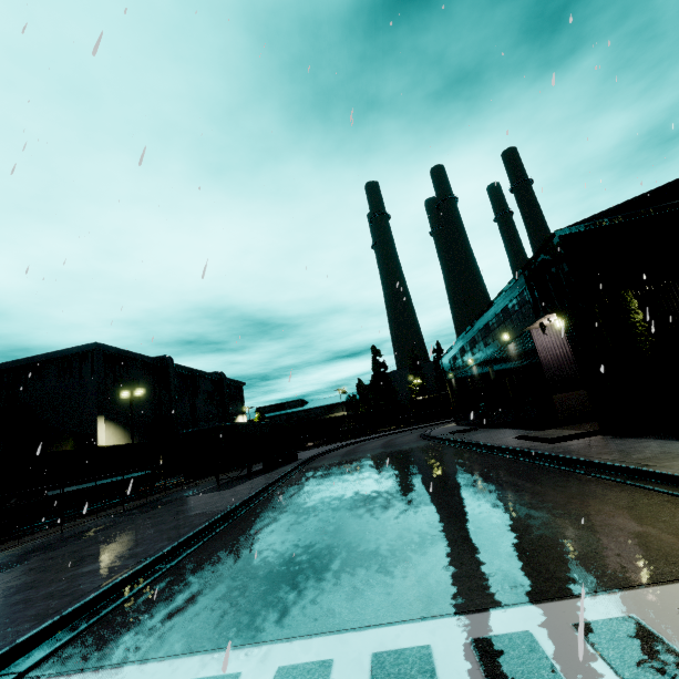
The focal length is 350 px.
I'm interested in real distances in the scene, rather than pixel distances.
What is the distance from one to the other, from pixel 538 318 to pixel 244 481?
64.3 feet

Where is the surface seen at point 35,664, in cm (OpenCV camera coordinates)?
(-420, 451, 495)

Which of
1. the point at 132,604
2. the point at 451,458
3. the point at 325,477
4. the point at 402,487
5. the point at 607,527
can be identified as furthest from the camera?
the point at 325,477

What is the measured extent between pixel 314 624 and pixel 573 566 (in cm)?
358

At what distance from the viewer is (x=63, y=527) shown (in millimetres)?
17437

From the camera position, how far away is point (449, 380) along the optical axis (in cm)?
4079

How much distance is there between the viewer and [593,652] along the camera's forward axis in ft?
10.7

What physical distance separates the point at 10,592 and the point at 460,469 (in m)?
13.5

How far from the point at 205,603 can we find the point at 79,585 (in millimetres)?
3537

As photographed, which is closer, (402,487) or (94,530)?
(402,487)

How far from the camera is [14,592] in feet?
25.7

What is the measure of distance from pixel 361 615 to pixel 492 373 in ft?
76.2

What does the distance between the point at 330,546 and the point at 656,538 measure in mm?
5616

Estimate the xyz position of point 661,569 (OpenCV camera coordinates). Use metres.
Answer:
(3.95, 2.84, 4.36)

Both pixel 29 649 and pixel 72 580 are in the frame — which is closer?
pixel 29 649

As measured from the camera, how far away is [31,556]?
12907mm

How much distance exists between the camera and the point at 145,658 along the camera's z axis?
15.2ft

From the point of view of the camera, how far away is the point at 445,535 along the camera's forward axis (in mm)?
6966

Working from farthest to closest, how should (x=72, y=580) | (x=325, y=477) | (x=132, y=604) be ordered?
1. (x=325, y=477)
2. (x=72, y=580)
3. (x=132, y=604)

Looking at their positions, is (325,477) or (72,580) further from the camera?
(325,477)

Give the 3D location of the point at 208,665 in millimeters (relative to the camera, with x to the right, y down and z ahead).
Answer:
(-1547, 3873, 4230)

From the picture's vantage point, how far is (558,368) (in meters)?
17.5

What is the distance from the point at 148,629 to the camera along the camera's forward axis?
17.8 feet
